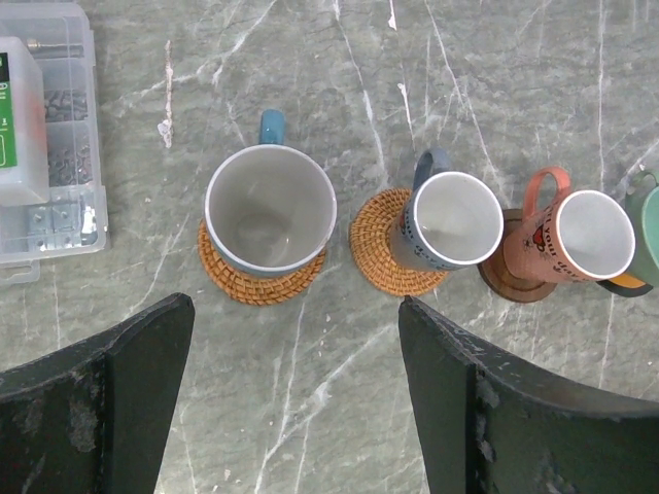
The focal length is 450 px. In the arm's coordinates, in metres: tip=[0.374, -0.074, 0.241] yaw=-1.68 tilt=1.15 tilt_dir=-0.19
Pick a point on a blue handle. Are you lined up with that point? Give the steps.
Blue handle: pixel (272, 131)
Spot straight below the gripper: (252, 339)
Offset right in the picture: about 0.001 m
Offset up in the picture: about 0.133 m
Picture right, in the arm's axes = (cos(yaw), sin(yaw)) = (cos(-1.68), sin(-1.68)) = (-0.109, -0.994)
Picture up, in the arm's axes = (-sin(yaw), cos(yaw)) = (0.994, -0.109)
Move = offset right * picture right + offset up * picture up = 0.001 * (-0.109, -0.994) + 0.133 * (0.994, -0.109) = (0.132, -0.015) m
Target = tip + move = (0.374, -0.074) + (0.132, -0.015) = (0.506, -0.089) m
Distance to move = sqrt(0.132^2 + (-0.015)^2) = 0.133 m
Lined up (within 0.02 m)? 0.133 >= 0.02, so no
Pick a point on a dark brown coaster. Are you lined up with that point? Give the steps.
Dark brown coaster: pixel (520, 290)
Spot straight below the gripper: (252, 339)
Offset right in the picture: about 0.242 m
Offset up in the picture: about 0.050 m
Picture right, in the arm's axes = (cos(yaw), sin(yaw)) = (cos(-1.68), sin(-1.68)) = (-0.109, -0.994)
Picture up, in the arm's axes = (-sin(yaw), cos(yaw)) = (0.994, -0.109)
Move = offset right * picture right + offset up * picture up = 0.242 * (-0.109, -0.994) + 0.050 * (0.994, -0.109) = (0.023, -0.246) m
Target = tip + move = (0.374, -0.074) + (0.023, -0.246) = (0.397, -0.320) m
Distance to move = sqrt(0.023^2 + (-0.246)^2) = 0.247 m
Lined up (within 0.02 m)? 0.247 >= 0.02, so no
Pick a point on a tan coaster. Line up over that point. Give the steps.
Tan coaster: pixel (402, 282)
Spot straight below the gripper: (252, 339)
Offset right in the picture: about 0.127 m
Offset up in the picture: about 0.052 m
Picture right, in the arm's axes = (cos(yaw), sin(yaw)) = (cos(-1.68), sin(-1.68)) = (-0.109, -0.994)
Picture up, in the arm's axes = (-sin(yaw), cos(yaw)) = (0.994, -0.109)
Move = offset right * picture right + offset up * picture up = 0.127 * (-0.109, -0.994) + 0.052 * (0.994, -0.109) = (0.038, -0.132) m
Target = tip + move = (0.374, -0.074) + (0.038, -0.132) = (0.412, -0.206) m
Distance to move = sqrt(0.038^2 + (-0.132)^2) = 0.137 m
Already lined up (within 0.02 m)? 0.137 >= 0.02, so no
